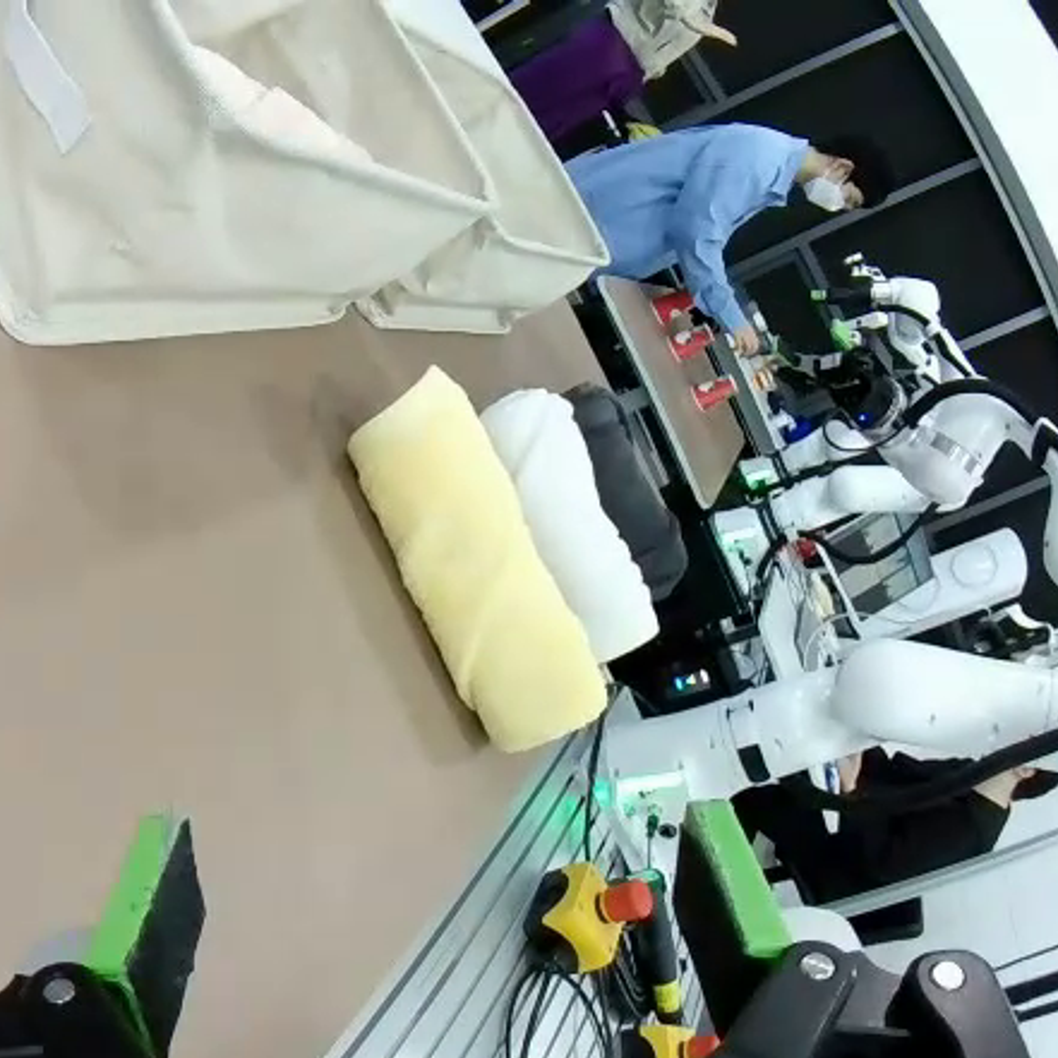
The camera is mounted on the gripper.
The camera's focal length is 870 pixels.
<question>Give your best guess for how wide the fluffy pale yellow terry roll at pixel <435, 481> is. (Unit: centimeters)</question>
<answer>7.5 cm</answer>
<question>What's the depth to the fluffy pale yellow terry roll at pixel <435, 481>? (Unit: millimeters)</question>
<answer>476 mm</answer>
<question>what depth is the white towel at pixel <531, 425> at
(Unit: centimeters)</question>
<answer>61.9 cm</answer>
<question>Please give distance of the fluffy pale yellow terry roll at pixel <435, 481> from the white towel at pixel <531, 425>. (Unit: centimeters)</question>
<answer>17.0 cm</answer>
